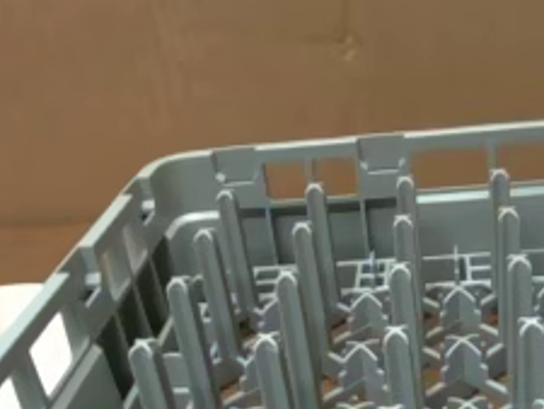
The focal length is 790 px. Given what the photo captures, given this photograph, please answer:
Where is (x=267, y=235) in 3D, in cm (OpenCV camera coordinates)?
(-0.2, 2.1, 51.8)

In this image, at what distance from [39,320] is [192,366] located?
83 mm

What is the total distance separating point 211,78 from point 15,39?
0.173m

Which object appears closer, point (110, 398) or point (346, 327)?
point (110, 398)

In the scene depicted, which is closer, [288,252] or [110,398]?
[110,398]

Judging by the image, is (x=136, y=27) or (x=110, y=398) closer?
(x=110, y=398)

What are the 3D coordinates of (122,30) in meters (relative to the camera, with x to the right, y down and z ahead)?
(-0.116, -0.137, 0.648)

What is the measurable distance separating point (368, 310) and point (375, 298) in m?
0.010

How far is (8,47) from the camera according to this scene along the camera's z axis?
68.9 cm

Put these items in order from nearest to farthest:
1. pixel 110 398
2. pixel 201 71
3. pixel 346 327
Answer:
pixel 110 398
pixel 346 327
pixel 201 71

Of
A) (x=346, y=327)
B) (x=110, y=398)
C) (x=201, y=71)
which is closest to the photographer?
(x=110, y=398)

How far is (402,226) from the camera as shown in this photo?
42.5 cm

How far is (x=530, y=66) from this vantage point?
1.809 feet

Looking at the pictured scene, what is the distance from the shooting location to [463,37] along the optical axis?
22.05 inches

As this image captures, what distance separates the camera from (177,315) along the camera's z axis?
15.25 inches

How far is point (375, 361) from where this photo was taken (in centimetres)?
41.2

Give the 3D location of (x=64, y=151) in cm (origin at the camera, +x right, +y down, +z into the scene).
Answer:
(-17.9, -4.5, 71.2)

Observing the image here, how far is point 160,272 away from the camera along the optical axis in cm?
47.1

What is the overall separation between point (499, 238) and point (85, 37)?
1.244ft

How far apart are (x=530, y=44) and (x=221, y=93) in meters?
0.242

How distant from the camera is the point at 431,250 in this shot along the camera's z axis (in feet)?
1.625

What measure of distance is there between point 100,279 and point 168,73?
0.285m

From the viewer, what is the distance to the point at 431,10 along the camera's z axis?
56.1 centimetres
